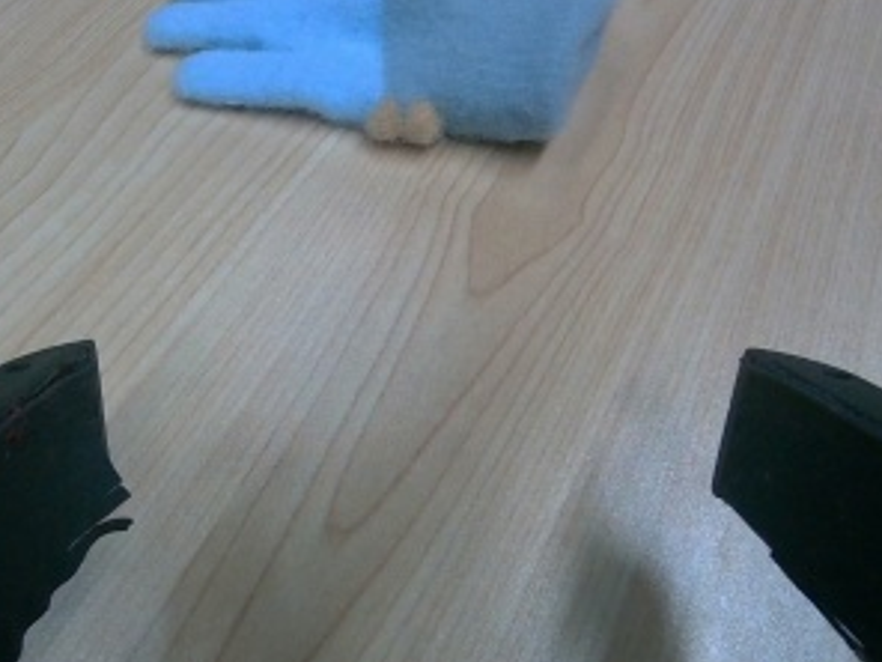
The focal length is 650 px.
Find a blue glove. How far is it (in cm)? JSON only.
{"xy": [418, 67], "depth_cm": 16.0}
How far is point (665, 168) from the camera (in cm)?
15.7
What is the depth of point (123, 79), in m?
0.186
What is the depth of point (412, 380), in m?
0.128
